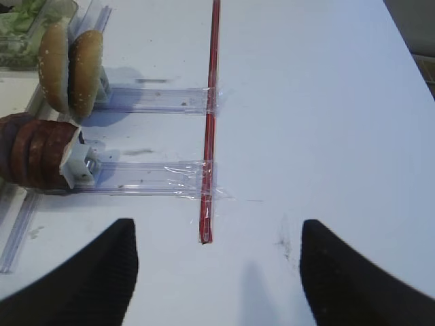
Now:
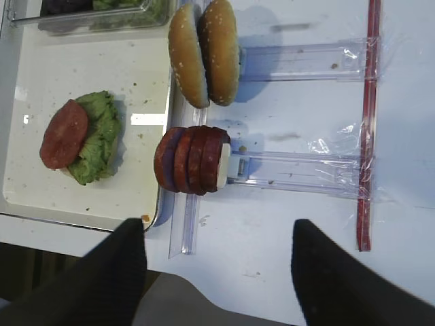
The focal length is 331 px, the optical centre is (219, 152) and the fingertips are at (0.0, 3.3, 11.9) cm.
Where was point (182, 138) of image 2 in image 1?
[31, 121]
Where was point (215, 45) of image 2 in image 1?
[82, 47]
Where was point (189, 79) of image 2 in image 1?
[52, 63]
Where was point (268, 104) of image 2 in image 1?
[127, 128]
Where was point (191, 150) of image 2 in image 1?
[38, 130]
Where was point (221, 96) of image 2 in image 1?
[81, 93]
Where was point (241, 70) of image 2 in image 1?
[106, 99]
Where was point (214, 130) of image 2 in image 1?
[67, 124]
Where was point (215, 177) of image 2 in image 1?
[60, 158]
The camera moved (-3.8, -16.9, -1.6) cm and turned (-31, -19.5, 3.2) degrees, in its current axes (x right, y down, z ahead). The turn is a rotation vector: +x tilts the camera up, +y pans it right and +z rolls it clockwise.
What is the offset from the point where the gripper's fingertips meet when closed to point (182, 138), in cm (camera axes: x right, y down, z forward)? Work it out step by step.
In image 1: (31, 121)
Lens distortion: small
Without the rotation = (31, 121) rotated by (31, 19.5, -3.2) degrees = (133, -63)
Disparity in y = -63 - 138 = -201 px
Pixels from centre = -63 - 152 = -215 px
Depth = (focal length * move down - pixels from centre * move ahead) / disparity = (331 * (-16.9) - (-215) * (-1.6)) / (-201) = (-5593.9 - 344) / (-201) = -5937.9 / (-201) = 29.5 cm
Right of the camera = (x - centre x) * depth / focal length = (182 - 219) * 29.5 / 331 = -3.3 cm
Down from the camera = (y - centre y) * depth / focal length = (138 - 152) * 29.5 / 331 = -1.2 cm
From the fingertips = (right, down, depth) - fingertips = (-3.3, -1.2, 29.5) - (0.0, 3.3, 11.9) = (-3.3, -4.5, 17.6) cm
Would the fingertips close on that exact spot? no
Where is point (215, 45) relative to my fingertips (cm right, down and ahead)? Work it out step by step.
In image 1: (82, 47)
Lens distortion: small
Without the rotation = (82, 47) rotated by (31, 19.5, -3.2) degrees = (163, -187)
Disparity in y = -187 - 45 = -232 px
Pixels from centre = -187 - 152 = -339 px
Depth = (focal length * move down - pixels from centre * move ahead) / disparity = (331 * (-16.9) - (-339) * (-1.6)) / (-232) = (-5593.9 - 542.4) / (-232) = -6136.3 / (-232) = 26.4 cm
Right of the camera = (x - centre x) * depth / focal length = (215 - 219) * 26.4 / 331 = -0.3 cm
Down from the camera = (y - centre y) * depth / focal length = (45 - 152) * 26.4 / 331 = -8.5 cm
From the fingertips = (right, down, depth) - fingertips = (-0.3, -8.5, 26.4) - (0.0, 3.3, 11.9) = (-0.3, -11.8, 14.5) cm
Would the fingertips close on that exact spot? no
